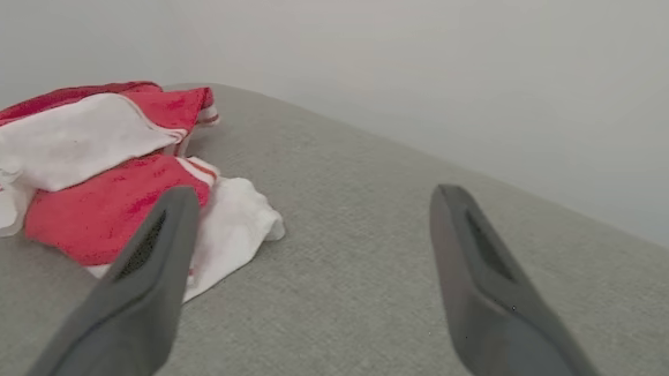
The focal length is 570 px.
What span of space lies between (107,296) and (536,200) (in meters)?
0.356

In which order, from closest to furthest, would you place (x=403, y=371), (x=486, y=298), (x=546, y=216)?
(x=486, y=298), (x=403, y=371), (x=546, y=216)

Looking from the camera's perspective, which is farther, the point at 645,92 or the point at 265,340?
the point at 645,92

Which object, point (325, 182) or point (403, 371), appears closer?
point (403, 371)

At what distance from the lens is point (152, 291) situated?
0.263 ft

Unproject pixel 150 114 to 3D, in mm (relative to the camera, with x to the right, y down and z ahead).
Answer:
(-136, -53, 407)

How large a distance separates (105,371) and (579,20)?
16.08 inches

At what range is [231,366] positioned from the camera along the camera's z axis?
11.00 inches

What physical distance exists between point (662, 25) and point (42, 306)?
41.4 cm

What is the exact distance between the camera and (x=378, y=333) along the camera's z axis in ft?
0.966

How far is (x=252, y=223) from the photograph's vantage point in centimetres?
33.5

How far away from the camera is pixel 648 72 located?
39.0 cm

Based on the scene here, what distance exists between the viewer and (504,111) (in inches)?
18.59

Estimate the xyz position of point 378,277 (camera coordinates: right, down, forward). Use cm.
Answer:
(2.4, 4.9, 32.7)

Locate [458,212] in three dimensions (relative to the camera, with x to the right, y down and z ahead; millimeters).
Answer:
(19, 4, 93)

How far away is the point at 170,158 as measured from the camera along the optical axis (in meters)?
0.370

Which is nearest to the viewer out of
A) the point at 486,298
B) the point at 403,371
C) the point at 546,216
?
the point at 486,298

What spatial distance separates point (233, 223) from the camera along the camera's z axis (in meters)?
0.334

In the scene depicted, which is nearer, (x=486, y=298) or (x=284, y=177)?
(x=486, y=298)

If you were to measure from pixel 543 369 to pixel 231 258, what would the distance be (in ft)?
0.883

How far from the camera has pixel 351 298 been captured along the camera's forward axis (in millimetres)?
314

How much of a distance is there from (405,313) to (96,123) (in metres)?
0.225

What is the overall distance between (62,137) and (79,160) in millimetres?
18
